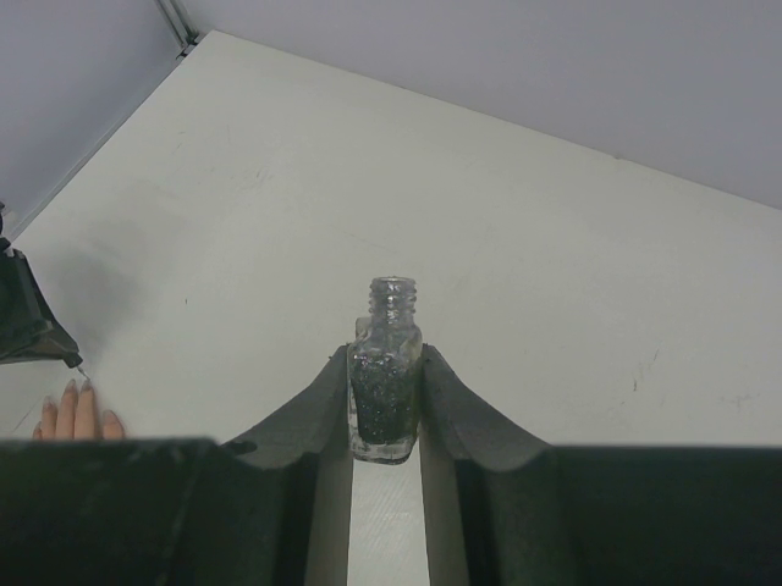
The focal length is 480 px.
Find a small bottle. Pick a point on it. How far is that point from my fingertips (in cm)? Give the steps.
Where the fingertips would meet: pixel (388, 355), depth ~ 14.9 cm
Small bottle: pixel (384, 354), depth ~ 11.5 cm
Forward = object depth - fingertip depth = 11.5 - 14.9 = -3.4 cm
Right of the fingertips ~ -0.1 cm
Down from the fingertips ~ -0.4 cm
Distance = sqrt(forward**2 + right**2 + down**2) = sqrt((-3.4)**2 + (-0.1)**2 + (-0.4)**2) = 3.4 cm
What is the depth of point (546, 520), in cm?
3.6
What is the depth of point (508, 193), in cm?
61.9
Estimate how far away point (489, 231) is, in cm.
59.8
